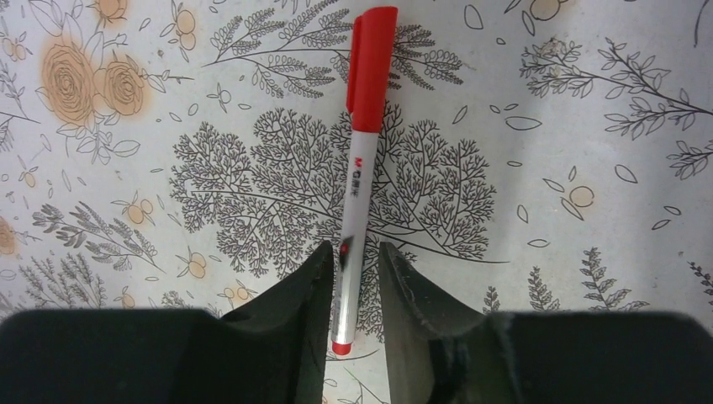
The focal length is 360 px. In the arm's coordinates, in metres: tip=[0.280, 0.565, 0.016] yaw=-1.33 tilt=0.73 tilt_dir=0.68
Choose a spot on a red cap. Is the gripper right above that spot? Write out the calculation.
Red cap: at (375, 24)
Where the gripper would land: (358, 250)
Offset right in the picture ~ 0.010 m
Offset up in the picture ~ 0.084 m
Picture right, in the arm's axes = (cos(yaw), sin(yaw)) = (cos(-1.33), sin(-1.33)) = (0.238, -0.971)
Picture up, in the arm's axes = (-sin(yaw), cos(yaw)) = (0.971, 0.238)
Move = offset right * picture right + offset up * picture up = 0.010 * (0.238, -0.971) + 0.084 * (0.971, 0.238) = (0.084, 0.010) m
New position = tip + move = (0.280, 0.565) + (0.084, 0.010) = (0.364, 0.575) m
Distance to move = sqrt(0.084**2 + 0.010**2) = 0.085 m
Lined up (within 0.02 m)? 0.085 >= 0.02, so no
